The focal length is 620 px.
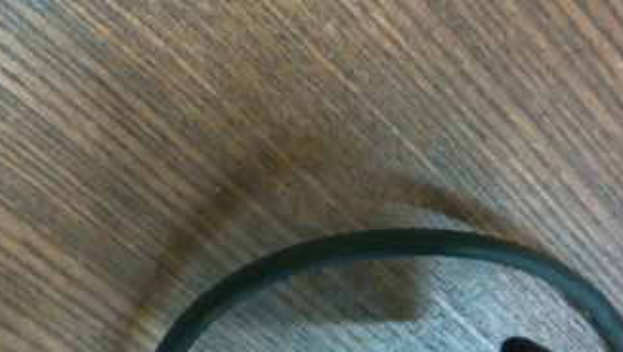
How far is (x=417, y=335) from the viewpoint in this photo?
117 mm

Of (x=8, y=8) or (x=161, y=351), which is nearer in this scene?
(x=8, y=8)

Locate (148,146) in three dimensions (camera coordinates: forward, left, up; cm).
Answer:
(9.3, 2.5, 0.5)

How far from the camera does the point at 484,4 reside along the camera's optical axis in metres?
0.103

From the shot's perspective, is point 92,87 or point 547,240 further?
point 547,240

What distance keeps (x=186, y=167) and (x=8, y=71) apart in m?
0.030

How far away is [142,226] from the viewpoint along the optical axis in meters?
0.096

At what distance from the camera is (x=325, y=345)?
0.112 m

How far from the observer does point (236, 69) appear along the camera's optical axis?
9.4 cm

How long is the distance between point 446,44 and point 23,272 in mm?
76

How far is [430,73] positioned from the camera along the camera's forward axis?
10.4 cm

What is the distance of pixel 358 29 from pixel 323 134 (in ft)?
0.057

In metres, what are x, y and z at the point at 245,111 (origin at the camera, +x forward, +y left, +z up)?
(0.096, 0.010, 0.010)

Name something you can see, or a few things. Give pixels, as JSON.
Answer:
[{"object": "cable", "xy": [356, 247]}]

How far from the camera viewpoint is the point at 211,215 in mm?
99

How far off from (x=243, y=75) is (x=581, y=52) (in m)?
0.057

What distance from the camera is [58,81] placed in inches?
3.40
